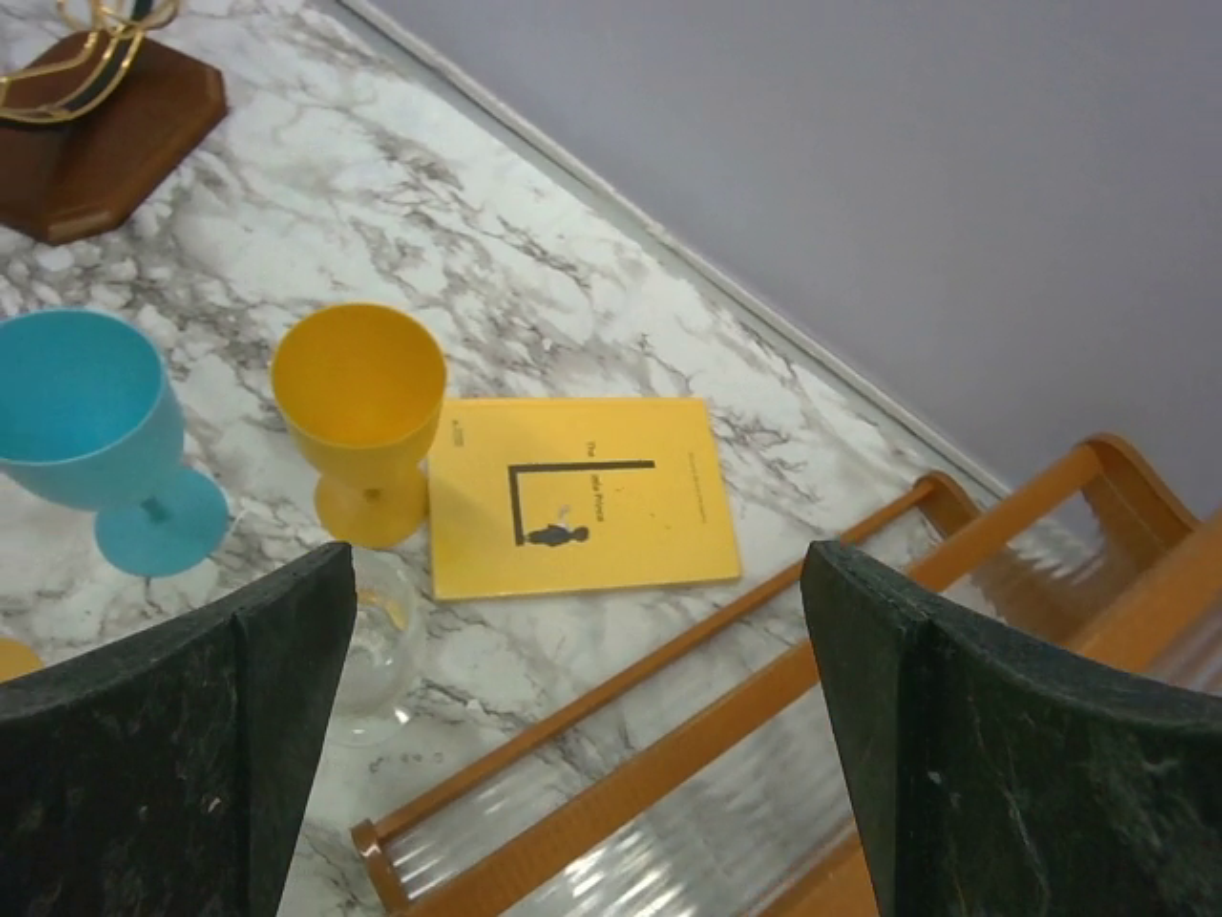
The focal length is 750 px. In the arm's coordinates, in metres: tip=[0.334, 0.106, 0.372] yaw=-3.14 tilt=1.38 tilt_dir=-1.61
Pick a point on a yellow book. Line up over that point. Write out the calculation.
Yellow book: pixel (558, 495)
Where the gripper would land: (455, 764)
Gap right in the picture ≈ 0.055 m
Gap up in the picture ≈ 0.177 m
Picture right, in the arm's axes = (cos(yaw), sin(yaw)) = (cos(-3.14), sin(-3.14)) = (-1.000, -0.002)
Picture up, in the arm's axes = (-sin(yaw), cos(yaw)) = (0.002, -1.000)
Move = gap right × picture right + gap up × picture up = 0.055 × (-1.000, -0.002) + 0.177 × (0.002, -1.000) = (-0.055, -0.177) m
Target = tip + move = (0.334, 0.106) + (-0.055, -0.177) = (0.279, -0.071) m
Distance to move = √((-0.055)² + (-0.177)²) = 0.185 m
Lined up to begin with (within 0.02 m)? 0.185 ≥ 0.02, so no
